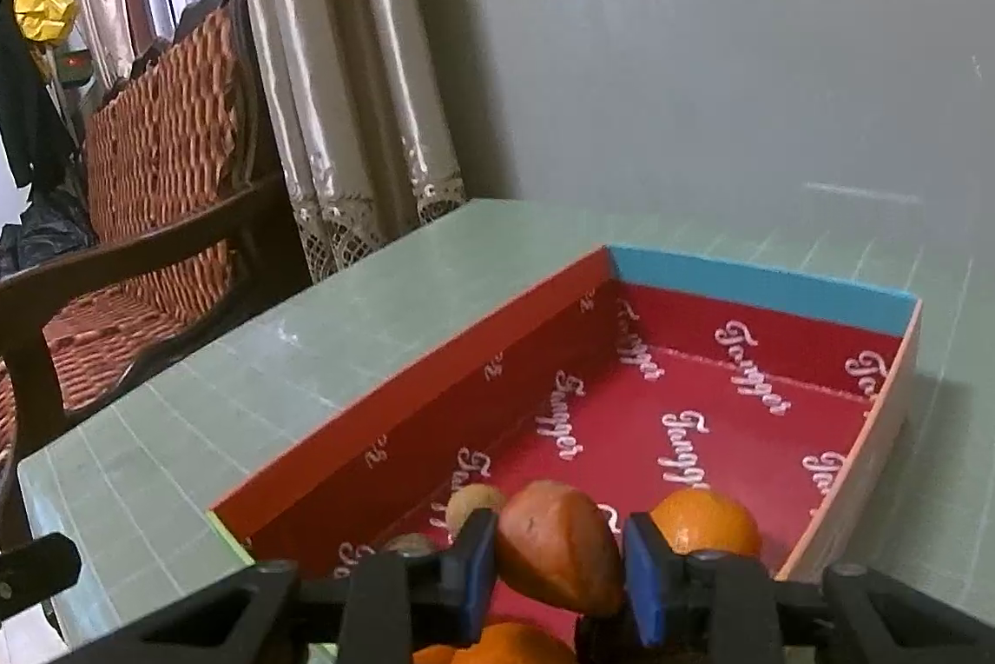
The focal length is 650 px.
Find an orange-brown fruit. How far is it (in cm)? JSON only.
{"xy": [556, 548], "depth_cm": 12.9}
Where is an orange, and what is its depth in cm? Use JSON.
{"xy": [517, 662], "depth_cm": 14.2}
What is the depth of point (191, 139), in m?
0.866
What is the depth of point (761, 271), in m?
0.287
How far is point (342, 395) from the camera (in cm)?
36.8
